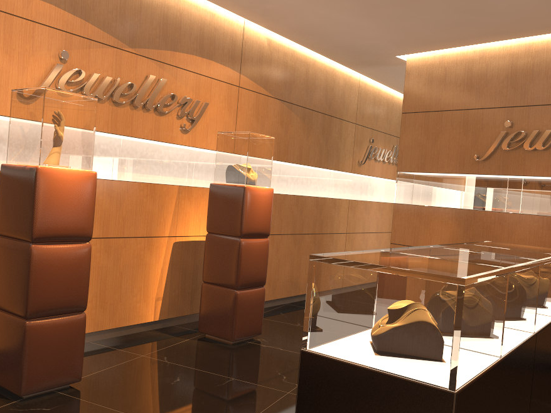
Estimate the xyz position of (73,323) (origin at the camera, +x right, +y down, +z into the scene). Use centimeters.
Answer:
(-136, 79, 374)

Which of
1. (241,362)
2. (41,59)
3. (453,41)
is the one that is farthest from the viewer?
(453,41)

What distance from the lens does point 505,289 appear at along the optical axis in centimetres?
227

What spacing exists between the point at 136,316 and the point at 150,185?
1241 millimetres

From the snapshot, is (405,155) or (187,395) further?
(405,155)

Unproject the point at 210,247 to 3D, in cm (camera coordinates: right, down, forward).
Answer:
(-63, 40, 535)

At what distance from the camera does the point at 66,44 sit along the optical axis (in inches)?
174

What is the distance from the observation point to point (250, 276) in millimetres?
5282

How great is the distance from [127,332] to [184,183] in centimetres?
155

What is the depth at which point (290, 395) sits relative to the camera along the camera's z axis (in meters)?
4.04

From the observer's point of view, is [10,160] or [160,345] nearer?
[10,160]

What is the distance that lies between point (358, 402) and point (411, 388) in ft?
0.71

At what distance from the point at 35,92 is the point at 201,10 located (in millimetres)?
2543

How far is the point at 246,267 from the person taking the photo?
5.22m

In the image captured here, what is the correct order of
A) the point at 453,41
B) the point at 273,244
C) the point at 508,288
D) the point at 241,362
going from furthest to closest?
the point at 273,244
the point at 453,41
the point at 241,362
the point at 508,288

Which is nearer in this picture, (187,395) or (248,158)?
(187,395)

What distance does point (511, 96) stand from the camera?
240 inches

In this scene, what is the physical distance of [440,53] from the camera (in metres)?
6.74

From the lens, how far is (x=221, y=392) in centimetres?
396

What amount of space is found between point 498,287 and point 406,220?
488cm

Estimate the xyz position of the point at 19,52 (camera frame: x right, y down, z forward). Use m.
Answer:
(-1.91, -1.15, 4.11)

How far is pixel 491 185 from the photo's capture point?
6226 mm

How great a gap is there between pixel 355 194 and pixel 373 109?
1415 mm
